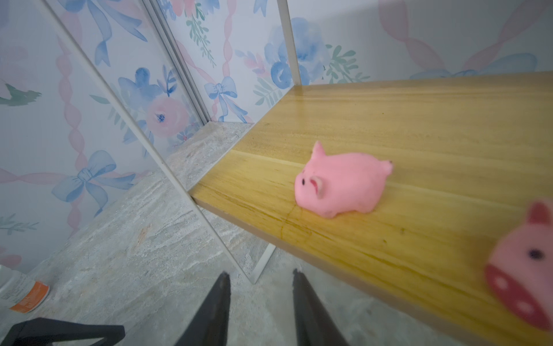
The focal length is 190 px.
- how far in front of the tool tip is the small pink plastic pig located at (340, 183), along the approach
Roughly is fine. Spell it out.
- two centimetres
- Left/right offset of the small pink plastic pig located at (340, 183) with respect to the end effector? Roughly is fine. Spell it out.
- right by four centimetres
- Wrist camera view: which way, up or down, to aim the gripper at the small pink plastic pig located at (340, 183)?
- up
